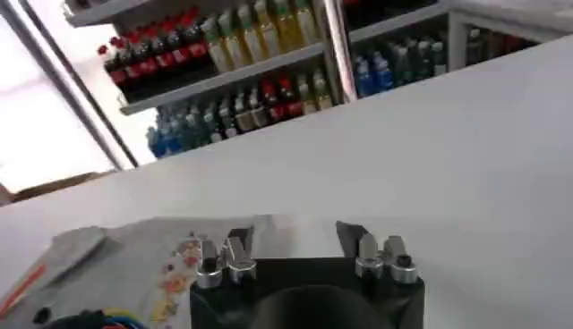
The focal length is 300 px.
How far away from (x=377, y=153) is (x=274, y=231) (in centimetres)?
15.6

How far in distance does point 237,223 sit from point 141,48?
1.109 m

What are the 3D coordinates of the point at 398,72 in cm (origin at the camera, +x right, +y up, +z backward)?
(44.5, 39.7, -120.7)

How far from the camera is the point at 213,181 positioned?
41.5 centimetres

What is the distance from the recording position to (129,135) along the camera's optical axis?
2.067 m

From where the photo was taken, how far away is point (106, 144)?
6.805 feet

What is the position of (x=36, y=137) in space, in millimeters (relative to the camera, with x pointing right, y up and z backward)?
(-1790, 231, -2066)

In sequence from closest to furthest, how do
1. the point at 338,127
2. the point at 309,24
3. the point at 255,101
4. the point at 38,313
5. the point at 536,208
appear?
the point at 536,208
the point at 38,313
the point at 338,127
the point at 309,24
the point at 255,101

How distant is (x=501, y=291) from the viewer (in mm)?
196

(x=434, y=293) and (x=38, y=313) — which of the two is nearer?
(x=434, y=293)

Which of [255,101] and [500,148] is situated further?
[255,101]

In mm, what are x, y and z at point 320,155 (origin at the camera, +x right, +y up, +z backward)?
(39, 20, -391)

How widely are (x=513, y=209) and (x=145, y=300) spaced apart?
336 millimetres

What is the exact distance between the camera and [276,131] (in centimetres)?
48.2

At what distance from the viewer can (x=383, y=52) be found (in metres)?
1.283

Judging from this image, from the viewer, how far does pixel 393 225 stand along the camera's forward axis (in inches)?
10.44

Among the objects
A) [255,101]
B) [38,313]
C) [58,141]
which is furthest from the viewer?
[58,141]

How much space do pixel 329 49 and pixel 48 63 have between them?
173.5 centimetres

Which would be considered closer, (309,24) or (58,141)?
(309,24)

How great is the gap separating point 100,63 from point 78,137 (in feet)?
1.986

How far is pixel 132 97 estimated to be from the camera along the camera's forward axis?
4.132ft

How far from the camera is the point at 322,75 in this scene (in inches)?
51.84

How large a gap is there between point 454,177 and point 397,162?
6.2 cm
